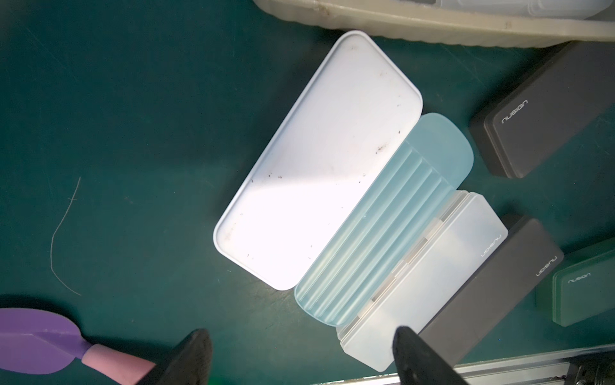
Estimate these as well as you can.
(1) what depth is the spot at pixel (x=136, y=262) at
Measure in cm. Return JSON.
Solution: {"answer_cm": 20.4}
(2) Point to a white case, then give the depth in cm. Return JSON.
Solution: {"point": [316, 159], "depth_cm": 17.6}
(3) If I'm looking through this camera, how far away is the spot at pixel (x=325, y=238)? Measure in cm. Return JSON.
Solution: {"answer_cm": 19.3}
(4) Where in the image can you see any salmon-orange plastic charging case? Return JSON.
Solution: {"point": null}
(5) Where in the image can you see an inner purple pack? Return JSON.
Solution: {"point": null}
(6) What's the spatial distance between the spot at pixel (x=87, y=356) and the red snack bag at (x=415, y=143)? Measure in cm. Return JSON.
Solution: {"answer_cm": null}
